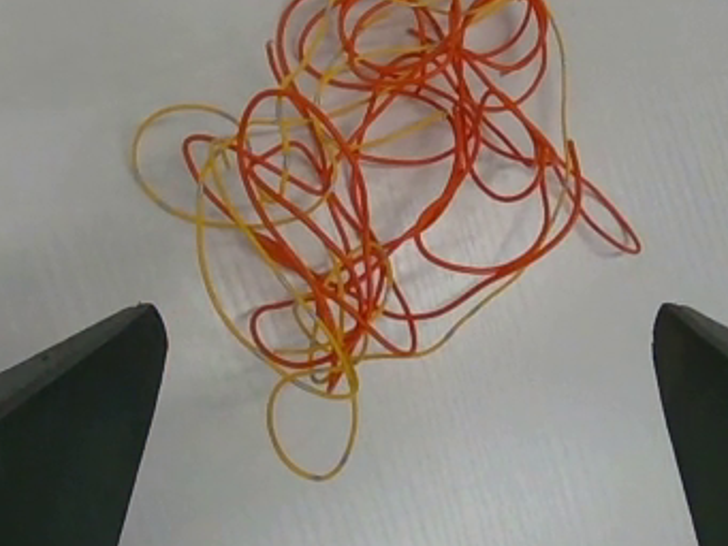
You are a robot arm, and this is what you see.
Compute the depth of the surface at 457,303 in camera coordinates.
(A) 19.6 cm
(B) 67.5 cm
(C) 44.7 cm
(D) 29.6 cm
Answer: D
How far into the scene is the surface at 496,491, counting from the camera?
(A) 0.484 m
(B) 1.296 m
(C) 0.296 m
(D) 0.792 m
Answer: C
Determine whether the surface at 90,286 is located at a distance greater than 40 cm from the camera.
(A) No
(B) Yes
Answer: A
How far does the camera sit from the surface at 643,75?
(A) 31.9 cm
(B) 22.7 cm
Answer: A
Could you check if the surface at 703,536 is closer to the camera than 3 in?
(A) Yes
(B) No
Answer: B
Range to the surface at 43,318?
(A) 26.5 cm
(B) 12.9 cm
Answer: A
